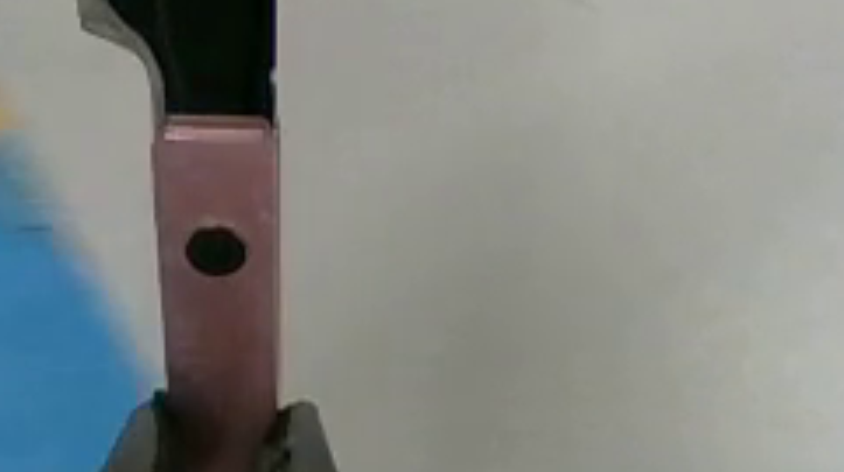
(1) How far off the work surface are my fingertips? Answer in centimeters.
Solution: 13
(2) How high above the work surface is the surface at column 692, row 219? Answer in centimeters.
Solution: 0
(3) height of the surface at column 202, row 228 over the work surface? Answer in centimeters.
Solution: 15
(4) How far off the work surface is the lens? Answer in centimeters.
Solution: 27
